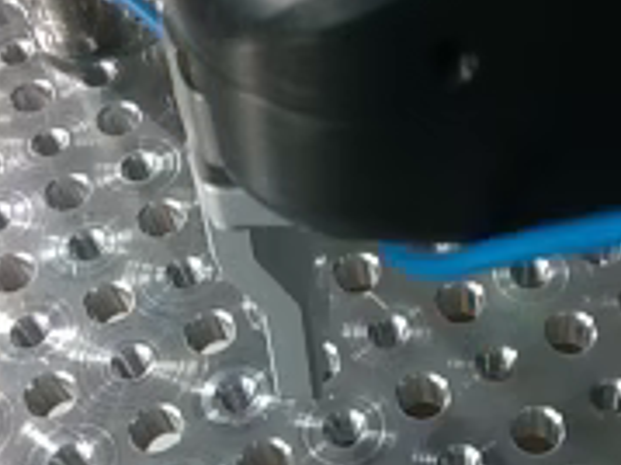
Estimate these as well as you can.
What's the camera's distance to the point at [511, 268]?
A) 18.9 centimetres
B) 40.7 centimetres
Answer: A
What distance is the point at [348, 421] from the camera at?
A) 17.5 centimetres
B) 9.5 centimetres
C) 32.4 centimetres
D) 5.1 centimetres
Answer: A
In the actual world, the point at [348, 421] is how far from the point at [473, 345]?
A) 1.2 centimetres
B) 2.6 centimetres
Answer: B
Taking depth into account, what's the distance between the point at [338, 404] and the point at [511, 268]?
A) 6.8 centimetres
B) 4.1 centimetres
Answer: B
